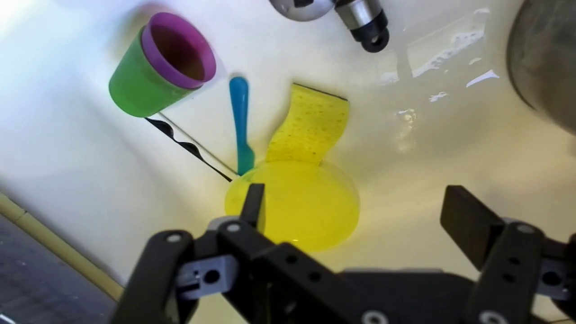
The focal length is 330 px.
Q: I'm curious how wide the yellow sponge at (310, 123) is. I need it in m.
A: 0.069 m
Q: Find the real distance, not the image one, between the yellow sponge at (310, 123) and the blue knife at (240, 122). I need it in m.
A: 0.091 m
Q: Which is the far one, the yellow sponge at (310, 123) or the plate at (310, 207)?
A: the plate
